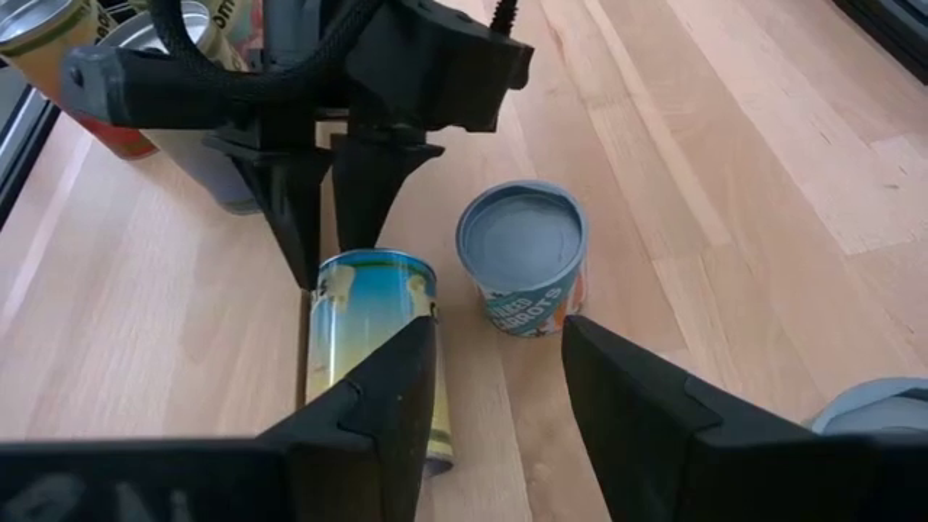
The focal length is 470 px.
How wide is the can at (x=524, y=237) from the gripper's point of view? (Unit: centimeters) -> 5.9 centimeters
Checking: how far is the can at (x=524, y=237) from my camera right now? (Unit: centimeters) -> 23.6 centimeters
